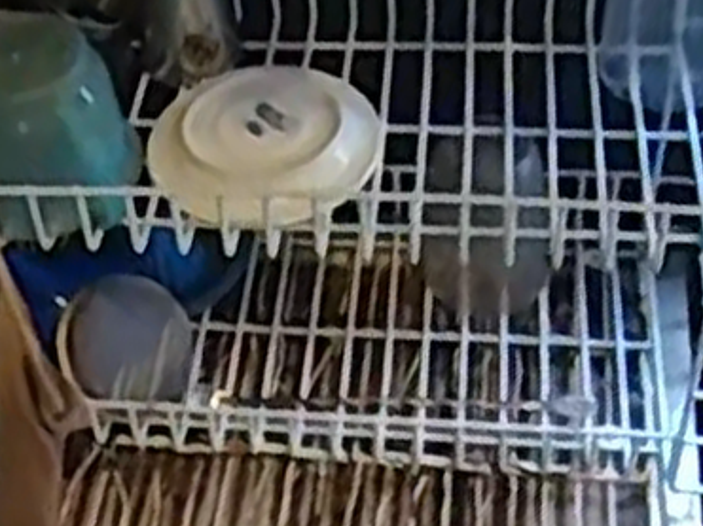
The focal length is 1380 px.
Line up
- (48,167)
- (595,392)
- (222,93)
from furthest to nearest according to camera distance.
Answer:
(595,392) → (222,93) → (48,167)

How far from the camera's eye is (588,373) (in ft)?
3.047

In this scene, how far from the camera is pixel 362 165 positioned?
79.9cm

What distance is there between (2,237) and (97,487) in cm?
20.7

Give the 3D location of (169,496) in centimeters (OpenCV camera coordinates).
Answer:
(-11.6, 14.8, 88.0)

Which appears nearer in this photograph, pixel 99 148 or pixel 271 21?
pixel 99 148

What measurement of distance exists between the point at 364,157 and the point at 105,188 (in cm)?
16.2

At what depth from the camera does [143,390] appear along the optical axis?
3.011 feet

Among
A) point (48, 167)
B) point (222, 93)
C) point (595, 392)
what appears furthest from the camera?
point (595, 392)

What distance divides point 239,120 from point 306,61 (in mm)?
93

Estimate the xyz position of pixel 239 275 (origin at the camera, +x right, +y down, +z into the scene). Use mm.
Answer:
(-77, 8, 949)

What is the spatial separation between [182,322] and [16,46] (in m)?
0.253

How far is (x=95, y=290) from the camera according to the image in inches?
35.39

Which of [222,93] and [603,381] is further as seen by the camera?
[603,381]

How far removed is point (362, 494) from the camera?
0.880 metres

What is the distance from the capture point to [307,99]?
31.51 inches

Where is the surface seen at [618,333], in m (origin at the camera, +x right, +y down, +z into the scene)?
(0.176, 0.046, 0.936)

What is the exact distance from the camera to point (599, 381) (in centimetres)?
92.4

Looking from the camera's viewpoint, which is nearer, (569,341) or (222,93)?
(222,93)

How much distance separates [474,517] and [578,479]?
68 mm

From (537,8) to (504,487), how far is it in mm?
296

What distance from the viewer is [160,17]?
2.657ft

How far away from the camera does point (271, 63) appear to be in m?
0.863
